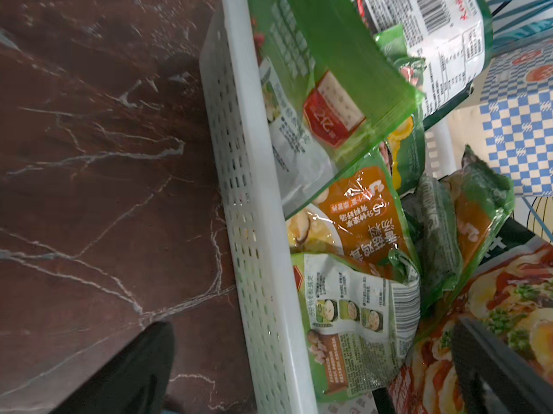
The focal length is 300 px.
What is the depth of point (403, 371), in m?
0.221
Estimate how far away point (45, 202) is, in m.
0.156
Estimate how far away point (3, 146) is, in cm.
14.7
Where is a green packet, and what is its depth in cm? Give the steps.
Position in the image: (358, 307)
Endpoints: (354, 259), (373, 389)
Span in the image = √((373 − 354)² + (389 − 259)²) = 131 px
Actual span ≈ 10.3 cm
Depth = focal length × actual span / span in the image = 300 × 10.3 / 131 = 23.6 cm
